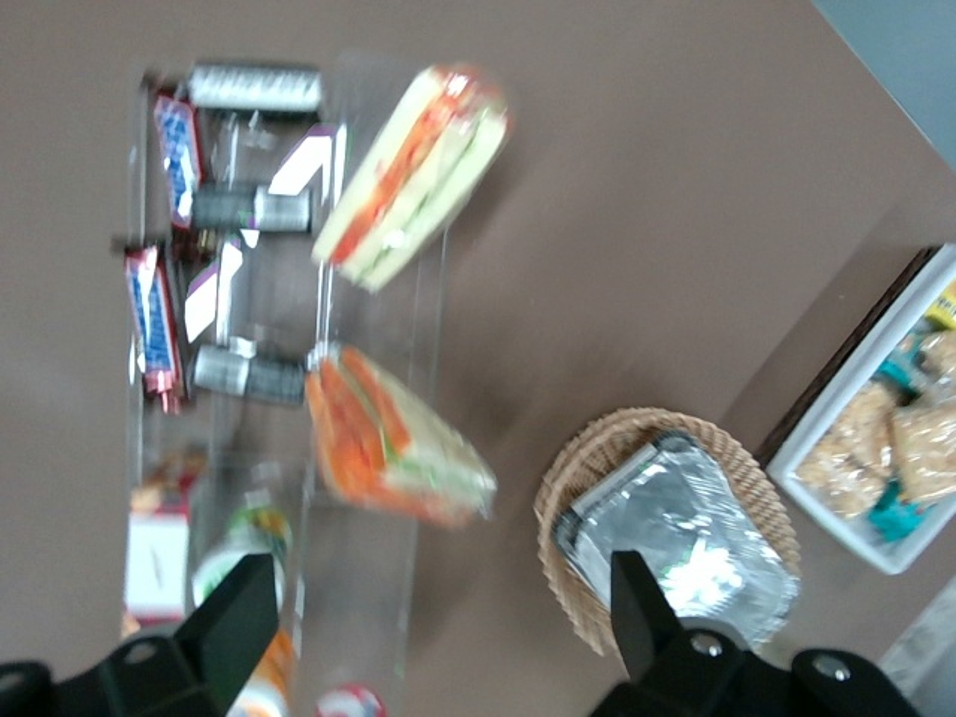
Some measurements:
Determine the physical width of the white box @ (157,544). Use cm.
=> 4.1 centimetres
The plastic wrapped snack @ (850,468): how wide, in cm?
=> 11.2 centimetres
